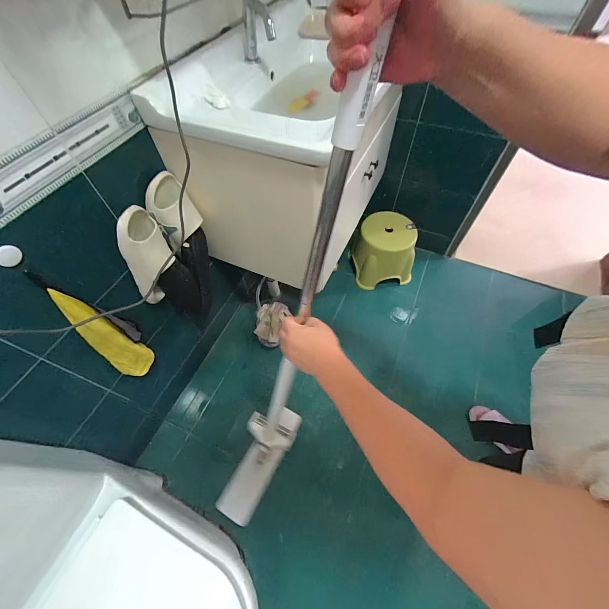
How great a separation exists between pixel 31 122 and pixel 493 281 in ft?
5.975

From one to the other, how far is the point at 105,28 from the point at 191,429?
122.9cm

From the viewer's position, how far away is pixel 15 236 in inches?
20.75

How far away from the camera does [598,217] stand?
144.5cm

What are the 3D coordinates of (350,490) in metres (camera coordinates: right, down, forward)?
(0.185, 0.749, 1.164)

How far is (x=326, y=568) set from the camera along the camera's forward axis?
1036 mm

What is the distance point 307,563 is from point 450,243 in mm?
1577

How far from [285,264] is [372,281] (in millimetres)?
597

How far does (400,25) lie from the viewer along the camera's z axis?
209mm

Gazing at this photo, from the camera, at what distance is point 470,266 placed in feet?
5.160

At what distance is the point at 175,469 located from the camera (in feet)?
3.601

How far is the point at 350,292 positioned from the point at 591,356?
128.3 centimetres

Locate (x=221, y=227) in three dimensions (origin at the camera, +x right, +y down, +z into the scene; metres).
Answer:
(-0.263, -0.245, 0.921)

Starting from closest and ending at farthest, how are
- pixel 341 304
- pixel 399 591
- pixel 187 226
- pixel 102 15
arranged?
pixel 102 15, pixel 187 226, pixel 399 591, pixel 341 304

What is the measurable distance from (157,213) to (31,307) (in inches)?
13.68

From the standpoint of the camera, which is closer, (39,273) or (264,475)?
(39,273)

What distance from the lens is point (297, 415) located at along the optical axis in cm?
116.9

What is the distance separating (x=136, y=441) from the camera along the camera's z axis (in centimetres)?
104.4

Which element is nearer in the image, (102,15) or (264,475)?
(102,15)

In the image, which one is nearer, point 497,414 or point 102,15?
point 102,15

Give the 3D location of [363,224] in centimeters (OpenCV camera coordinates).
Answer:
(28.6, -38.9, 139.6)

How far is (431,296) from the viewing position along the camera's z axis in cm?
155.9

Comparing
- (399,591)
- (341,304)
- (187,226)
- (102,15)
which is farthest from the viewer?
(341,304)
